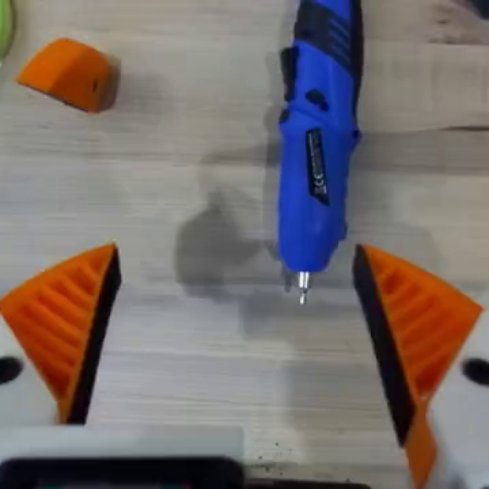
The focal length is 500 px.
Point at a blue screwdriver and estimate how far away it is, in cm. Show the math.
Pixel: (321, 61)
Opposite edges: (283, 151), (353, 152)
Size in the image = √((353 - 283)² + (152 - 151)²) = 70 px
Physical size ≈ 4.6 cm
Depth = focal length · physical size / size in the image = 500 · 4.6 / 70 = 32.9 cm
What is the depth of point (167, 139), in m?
0.365
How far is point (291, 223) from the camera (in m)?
0.330
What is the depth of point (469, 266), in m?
0.372
